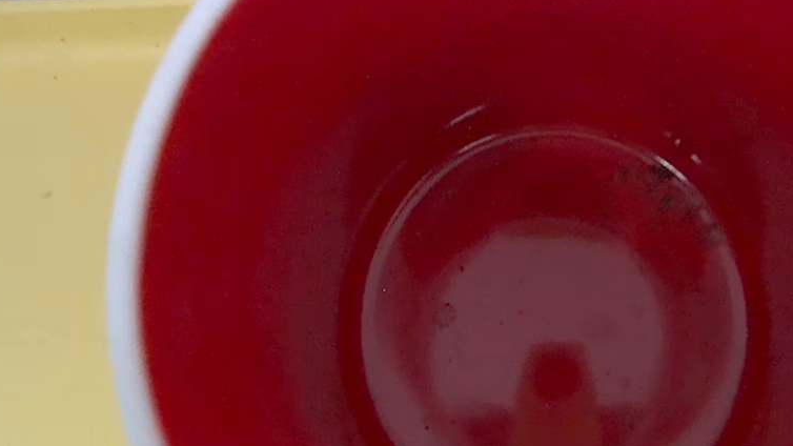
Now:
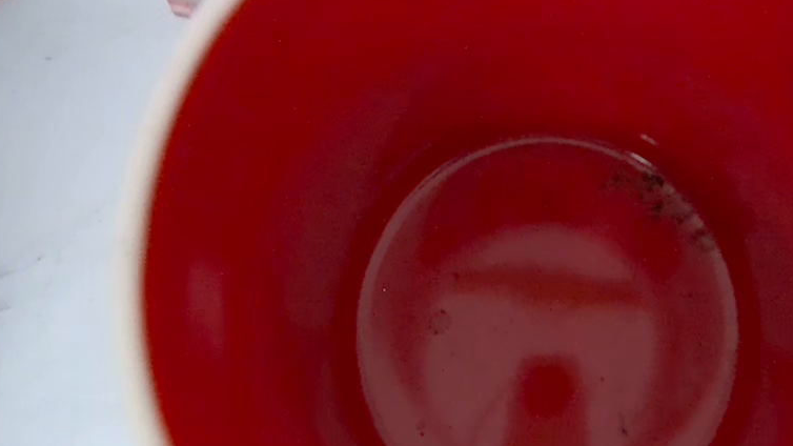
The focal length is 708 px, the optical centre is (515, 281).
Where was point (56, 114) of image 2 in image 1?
out of view
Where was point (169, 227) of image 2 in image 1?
on the gripper
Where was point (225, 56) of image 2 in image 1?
on the gripper
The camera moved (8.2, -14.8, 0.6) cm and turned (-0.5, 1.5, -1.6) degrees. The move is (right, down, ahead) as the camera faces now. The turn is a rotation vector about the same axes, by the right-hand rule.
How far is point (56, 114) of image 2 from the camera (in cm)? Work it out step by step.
Match in image 1: out of view, so can't triangulate
Depth ≈ 17.1 cm
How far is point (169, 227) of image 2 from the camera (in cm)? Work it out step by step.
Match in image 1: it moves with the camera, so can't triangulate
Depth ≈ 6.7 cm
